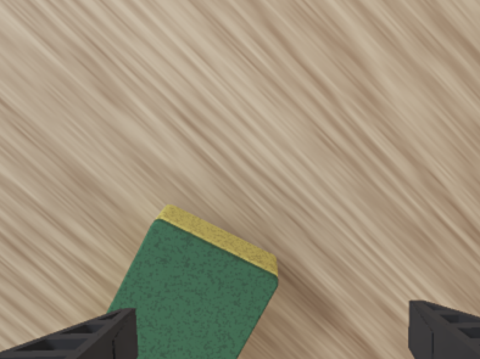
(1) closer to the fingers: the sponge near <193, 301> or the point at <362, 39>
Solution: Of the sponge near <193, 301> and the point at <362, 39>, the fingers are closer to the sponge near <193, 301>.
